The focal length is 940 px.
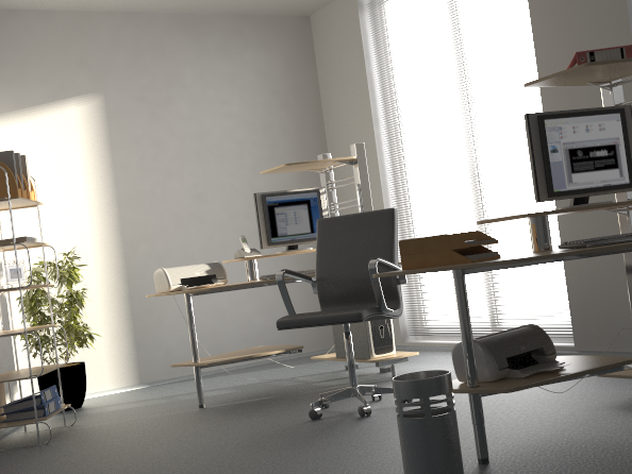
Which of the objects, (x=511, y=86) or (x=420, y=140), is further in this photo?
(x=420, y=140)

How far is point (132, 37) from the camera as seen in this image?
25.1ft

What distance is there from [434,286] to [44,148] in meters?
3.17

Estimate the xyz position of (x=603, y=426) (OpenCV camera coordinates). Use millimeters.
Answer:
(1156, 763, 3740)

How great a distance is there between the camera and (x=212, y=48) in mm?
7985

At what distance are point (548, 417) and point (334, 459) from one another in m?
0.98

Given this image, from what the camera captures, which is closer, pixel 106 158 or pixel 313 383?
pixel 313 383

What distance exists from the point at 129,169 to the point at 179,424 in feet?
9.29

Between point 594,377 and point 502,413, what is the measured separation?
90cm

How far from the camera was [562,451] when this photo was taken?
343cm

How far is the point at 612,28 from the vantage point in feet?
17.7

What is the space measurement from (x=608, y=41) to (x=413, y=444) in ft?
10.5

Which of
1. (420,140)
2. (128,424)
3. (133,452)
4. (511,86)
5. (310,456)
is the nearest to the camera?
(310,456)

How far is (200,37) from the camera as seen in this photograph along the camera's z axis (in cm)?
794

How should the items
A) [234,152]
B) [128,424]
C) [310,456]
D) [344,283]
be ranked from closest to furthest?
[310,456] < [344,283] < [128,424] < [234,152]

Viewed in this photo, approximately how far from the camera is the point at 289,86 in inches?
327

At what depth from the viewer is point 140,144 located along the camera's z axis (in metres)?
7.62

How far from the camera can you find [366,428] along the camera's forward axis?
4411mm

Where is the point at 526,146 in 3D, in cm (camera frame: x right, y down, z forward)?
(140, -61, 623)

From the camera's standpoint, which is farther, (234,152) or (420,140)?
(234,152)

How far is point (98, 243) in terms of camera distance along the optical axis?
740cm

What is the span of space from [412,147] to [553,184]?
374cm

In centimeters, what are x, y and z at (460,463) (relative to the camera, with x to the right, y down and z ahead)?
(50, 78, 322)
